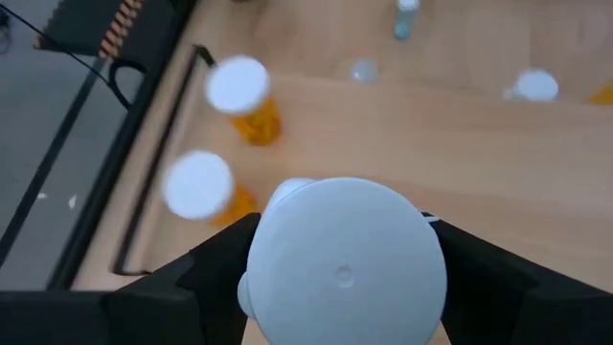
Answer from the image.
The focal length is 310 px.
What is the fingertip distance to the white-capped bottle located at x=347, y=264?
about 4.7 centimeters
